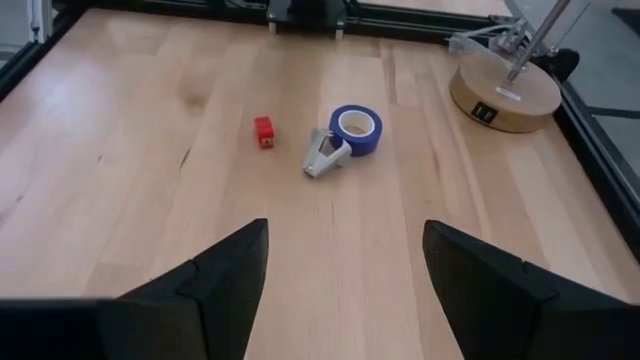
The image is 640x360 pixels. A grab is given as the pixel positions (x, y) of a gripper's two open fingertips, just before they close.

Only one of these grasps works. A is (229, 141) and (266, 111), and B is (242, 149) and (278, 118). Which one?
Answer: B

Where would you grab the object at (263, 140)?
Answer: [[247, 136], [280, 132]]

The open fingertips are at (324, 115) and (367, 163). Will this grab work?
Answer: Yes

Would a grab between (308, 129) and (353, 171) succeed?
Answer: Yes

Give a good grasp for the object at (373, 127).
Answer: [[317, 120], [362, 165]]

